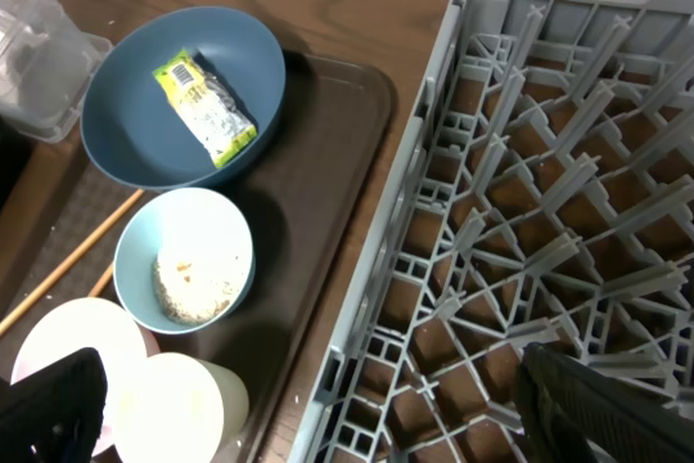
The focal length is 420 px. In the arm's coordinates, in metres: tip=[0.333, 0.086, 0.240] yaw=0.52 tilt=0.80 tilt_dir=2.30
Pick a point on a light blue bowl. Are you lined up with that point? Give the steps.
Light blue bowl: at (192, 217)
Where the gripper would land if lowered vertically: (368, 382)
Offset right in the picture: about -0.145 m
Offset up in the picture: about 0.133 m
Picture right, in the arm's axes = (cos(yaw), sin(yaw)) = (cos(0.52), sin(0.52)) = (0.868, 0.497)
Picture up, in the arm's axes = (-sin(yaw), cos(yaw)) = (-0.497, 0.868)
Move = offset right * picture right + offset up * picture up = -0.145 * (0.868, 0.497) + 0.133 * (-0.497, 0.868) = (-0.192, 0.043) m
Target = tip + move = (0.333, 0.086) + (-0.192, 0.043) = (0.141, 0.129) m
Distance to move = sqrt((-0.192)^2 + 0.043^2) = 0.197 m
Lined up (within 0.02 m)? 0.197 >= 0.02, so no
